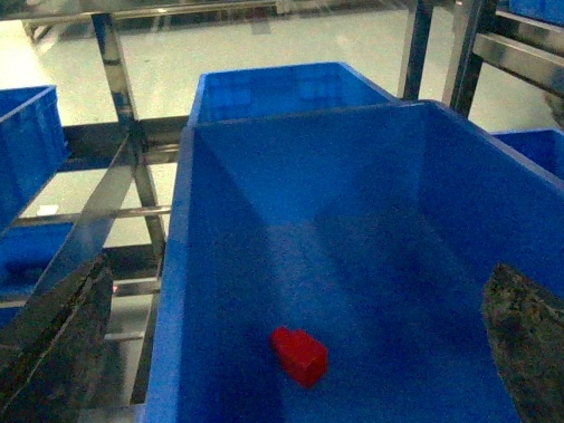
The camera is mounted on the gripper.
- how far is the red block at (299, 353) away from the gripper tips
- 13.7 inches
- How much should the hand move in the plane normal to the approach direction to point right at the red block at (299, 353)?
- right 1.2 inches; down 11.3 inches
